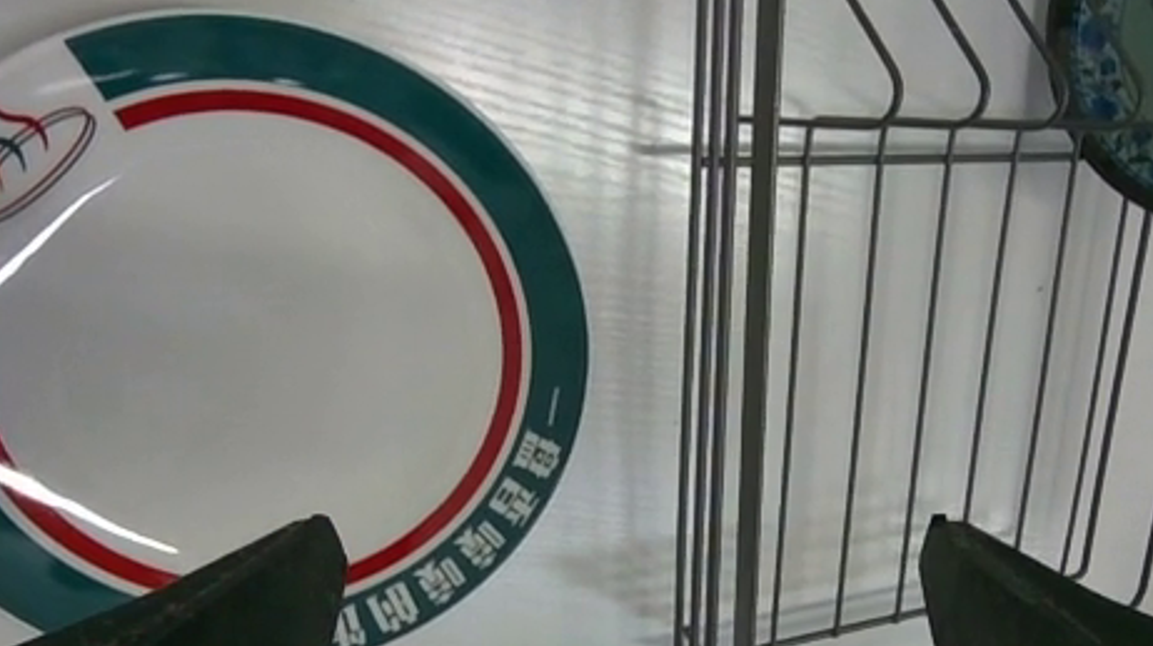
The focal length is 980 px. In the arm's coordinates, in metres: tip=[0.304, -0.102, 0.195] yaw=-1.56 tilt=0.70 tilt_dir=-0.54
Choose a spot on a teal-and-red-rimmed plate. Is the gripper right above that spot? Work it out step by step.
Teal-and-red-rimmed plate: pixel (215, 278)
Spot straight below the gripper: (408, 322)
Offset right in the picture: about -0.055 m
Offset up in the picture: about 0.018 m
Picture right, in the arm's axes = (cos(yaw), sin(yaw)) = (cos(-1.56), sin(-1.56)) = (0.011, -1.000)
Picture up, in the arm's axes = (-sin(yaw), cos(yaw)) = (1.000, 0.011)
Move = offset right * picture right + offset up * picture up = -0.055 * (0.011, -1.000) + 0.018 * (1.000, 0.011) = (0.017, 0.055) m
Target = tip + move = (0.304, -0.102) + (0.017, 0.055) = (0.321, -0.047) m
Length of the move = sqrt(0.017^2 + 0.055^2) = 0.058 m
Lined up (within 0.02 m)? 0.058 >= 0.02, so no
